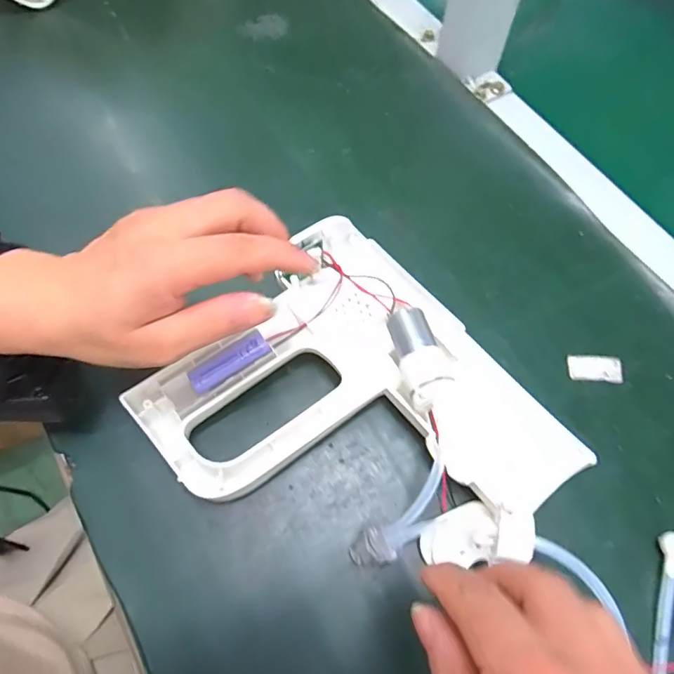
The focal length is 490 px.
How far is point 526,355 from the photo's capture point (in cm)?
32.5

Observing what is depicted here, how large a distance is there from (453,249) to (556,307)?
0.271 feet

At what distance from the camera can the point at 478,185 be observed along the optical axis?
37.6 cm

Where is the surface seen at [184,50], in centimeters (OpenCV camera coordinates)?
(-13.9, -26.2, 44.4)

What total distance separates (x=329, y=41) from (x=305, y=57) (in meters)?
0.028

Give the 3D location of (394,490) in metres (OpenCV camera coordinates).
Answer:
(0.034, 0.091, 0.288)

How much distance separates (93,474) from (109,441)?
0.021 meters

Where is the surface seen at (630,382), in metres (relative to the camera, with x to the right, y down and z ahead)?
(0.192, 0.030, 0.318)

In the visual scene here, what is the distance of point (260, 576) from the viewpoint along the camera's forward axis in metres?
0.270

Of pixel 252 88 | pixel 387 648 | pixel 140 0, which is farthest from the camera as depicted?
pixel 140 0

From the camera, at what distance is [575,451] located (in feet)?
0.889

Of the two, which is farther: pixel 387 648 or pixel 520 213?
pixel 520 213

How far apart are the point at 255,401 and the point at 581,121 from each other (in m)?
0.699

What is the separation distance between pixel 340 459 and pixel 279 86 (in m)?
0.327

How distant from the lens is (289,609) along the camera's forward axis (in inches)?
10.32

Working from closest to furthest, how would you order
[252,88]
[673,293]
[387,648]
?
[387,648]
[673,293]
[252,88]

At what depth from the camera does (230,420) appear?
30.3 centimetres

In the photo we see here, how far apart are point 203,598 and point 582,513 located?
0.222 m

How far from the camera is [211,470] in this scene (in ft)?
0.870

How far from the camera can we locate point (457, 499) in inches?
11.14

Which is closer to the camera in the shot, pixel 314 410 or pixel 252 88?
pixel 314 410

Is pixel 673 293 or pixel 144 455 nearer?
pixel 144 455

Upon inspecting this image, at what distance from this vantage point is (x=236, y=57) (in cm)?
43.7
